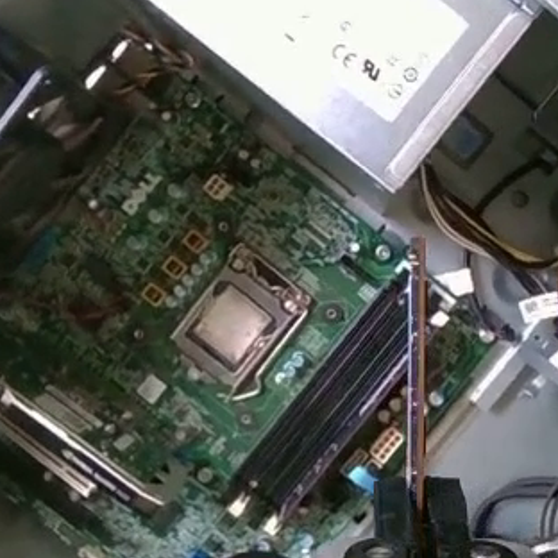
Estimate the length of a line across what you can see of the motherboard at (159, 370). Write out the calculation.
Physical size ≈ 24.5 cm
Endpoints: (42, 517), (316, 176)
Apparent size = √((316 − 42)² + (517 − 176)²) = 437 px
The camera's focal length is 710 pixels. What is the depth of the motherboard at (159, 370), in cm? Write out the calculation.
Distance = focal length × physical size ÷ apparent size = 710 × 24.5 ÷ 437 = 39.8 cm
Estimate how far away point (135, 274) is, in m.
0.387
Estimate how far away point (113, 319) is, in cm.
38.7
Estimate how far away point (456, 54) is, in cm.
23.9
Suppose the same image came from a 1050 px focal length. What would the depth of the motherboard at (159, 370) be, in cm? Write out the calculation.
Distance = focal length × physical size ÷ apparent size = 1050 × 24.5 ÷ 437 = 58.9 cm
